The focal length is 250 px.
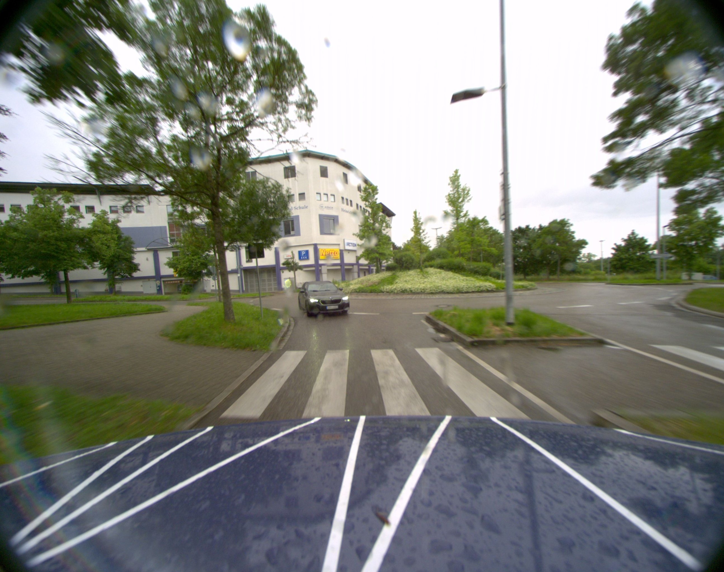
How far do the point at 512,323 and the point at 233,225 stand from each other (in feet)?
29.6

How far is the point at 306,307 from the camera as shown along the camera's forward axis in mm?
11533

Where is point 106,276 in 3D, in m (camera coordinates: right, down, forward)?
(-43.83, -2.05, 43.33)

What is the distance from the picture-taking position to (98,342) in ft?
23.0

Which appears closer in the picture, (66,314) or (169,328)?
(169,328)

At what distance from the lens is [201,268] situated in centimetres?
3688

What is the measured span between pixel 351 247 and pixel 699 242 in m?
44.1

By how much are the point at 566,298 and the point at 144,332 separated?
18.4m

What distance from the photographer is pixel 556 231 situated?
3103cm

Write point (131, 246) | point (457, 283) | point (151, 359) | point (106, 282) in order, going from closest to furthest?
point (151, 359) < point (457, 283) < point (131, 246) < point (106, 282)

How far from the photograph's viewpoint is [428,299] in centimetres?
1452

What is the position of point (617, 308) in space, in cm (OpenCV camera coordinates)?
(978, 76, 977)

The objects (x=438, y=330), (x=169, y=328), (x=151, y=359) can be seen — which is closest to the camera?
(x=151, y=359)

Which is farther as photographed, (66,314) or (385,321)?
(66,314)

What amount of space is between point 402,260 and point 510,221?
17305mm

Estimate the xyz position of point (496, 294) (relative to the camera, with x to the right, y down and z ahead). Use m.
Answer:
(8.37, 0.35, 15.97)

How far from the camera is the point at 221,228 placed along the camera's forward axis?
893cm

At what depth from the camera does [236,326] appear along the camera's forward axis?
801cm

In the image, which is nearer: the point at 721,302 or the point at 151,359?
the point at 151,359

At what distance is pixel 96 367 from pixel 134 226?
5273 cm

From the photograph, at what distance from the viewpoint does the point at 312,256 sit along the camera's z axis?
43.7 meters

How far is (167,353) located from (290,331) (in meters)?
3.79

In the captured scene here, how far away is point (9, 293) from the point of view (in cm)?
3975
